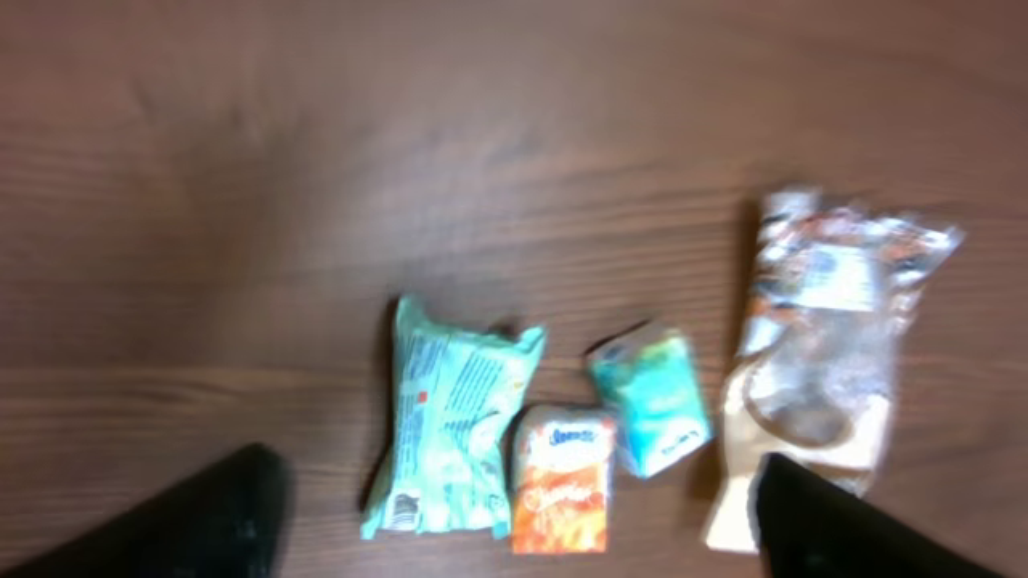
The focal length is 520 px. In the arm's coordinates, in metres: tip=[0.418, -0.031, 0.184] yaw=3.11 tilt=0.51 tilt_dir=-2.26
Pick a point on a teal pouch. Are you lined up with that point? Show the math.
Teal pouch: pixel (461, 370)
Going straight down, the gripper lands at: (405, 343)
Gap right in the image ≈ 0.025 m
Gap up in the image ≈ -0.013 m
Image right, in the arm's axes = (cos(yaw), sin(yaw)) = (cos(3.11), sin(3.11)) = (-1.000, 0.032)
Image up, in the arm's axes = (-sin(yaw), cos(yaw)) = (-0.032, -1.000)
Move = gap right × image right + gap up × image up = 0.025 × (-1.000, 0.032) + (-0.013) × (-0.032, -1.000) = (-0.025, 0.014) m
Target = tip + move = (0.418, -0.031) + (-0.025, 0.014) = (0.393, -0.017) m
Distance to move = √((-0.025)² + 0.014²) = 0.029 m
Lined up (within 0.02 m)? 0.029 ≥ 0.02, so no
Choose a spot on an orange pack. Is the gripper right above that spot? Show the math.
Orange pack: pixel (566, 435)
Going straight down, the gripper lands at: (405, 343)
Gap right in the image ≈ 0.082 m
Gap up in the image ≈ -0.053 m
Image right, in the arm's axes = (cos(yaw), sin(yaw)) = (cos(3.11), sin(3.11)) = (-1.000, 0.032)
Image up, in the arm's axes = (-sin(yaw), cos(yaw)) = (-0.032, -1.000)
Move = gap right × image right + gap up × image up = 0.082 × (-1.000, 0.032) + (-0.053) × (-0.032, -1.000) = (-0.080, 0.056) m
Target = tip + move = (0.418, -0.031) + (-0.080, 0.056) = (0.338, 0.025) m
Distance to move = √((-0.080)² + 0.056²) = 0.098 m
Lined up (within 0.02 m)? 0.098 ≥ 0.02, so no
